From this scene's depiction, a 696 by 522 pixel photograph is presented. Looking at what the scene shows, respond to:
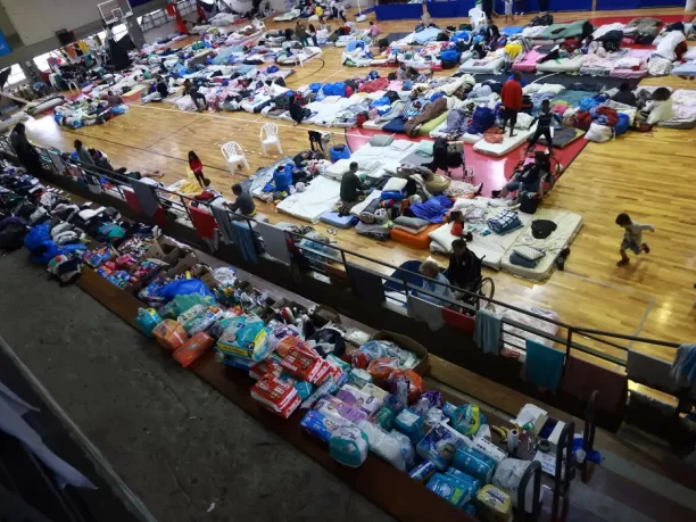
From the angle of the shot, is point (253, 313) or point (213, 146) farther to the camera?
point (213, 146)

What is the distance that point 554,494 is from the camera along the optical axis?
4.24 meters

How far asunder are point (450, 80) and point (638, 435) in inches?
450

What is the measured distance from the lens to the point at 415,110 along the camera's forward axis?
1309 centimetres

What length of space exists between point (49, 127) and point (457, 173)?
58.8ft

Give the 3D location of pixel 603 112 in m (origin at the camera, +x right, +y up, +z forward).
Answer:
(5.62, 3.28, 10.97)

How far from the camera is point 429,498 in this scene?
395cm

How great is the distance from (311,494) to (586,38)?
15.0 meters

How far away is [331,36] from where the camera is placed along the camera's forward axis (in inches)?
846

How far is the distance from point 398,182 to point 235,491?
23.9 ft

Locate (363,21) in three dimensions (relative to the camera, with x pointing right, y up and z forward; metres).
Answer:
(0.71, 11.07, 22.87)

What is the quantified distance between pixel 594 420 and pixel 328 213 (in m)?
6.73

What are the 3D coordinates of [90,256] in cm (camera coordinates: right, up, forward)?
(-443, 8, 846)

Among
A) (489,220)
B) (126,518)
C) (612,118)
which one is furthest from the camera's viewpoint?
(612,118)

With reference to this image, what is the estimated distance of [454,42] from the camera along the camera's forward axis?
16.5 m

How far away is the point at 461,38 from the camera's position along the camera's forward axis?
16.7 m

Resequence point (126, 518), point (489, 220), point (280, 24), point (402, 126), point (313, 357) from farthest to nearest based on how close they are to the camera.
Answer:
point (280, 24) > point (402, 126) > point (489, 220) > point (313, 357) > point (126, 518)

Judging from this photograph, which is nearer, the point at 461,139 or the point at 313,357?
the point at 313,357

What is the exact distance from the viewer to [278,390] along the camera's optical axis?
4.81 meters

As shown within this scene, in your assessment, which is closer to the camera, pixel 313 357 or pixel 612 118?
pixel 313 357

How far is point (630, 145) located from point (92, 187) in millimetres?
12059

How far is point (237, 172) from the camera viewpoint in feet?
42.9

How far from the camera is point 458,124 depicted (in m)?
12.3
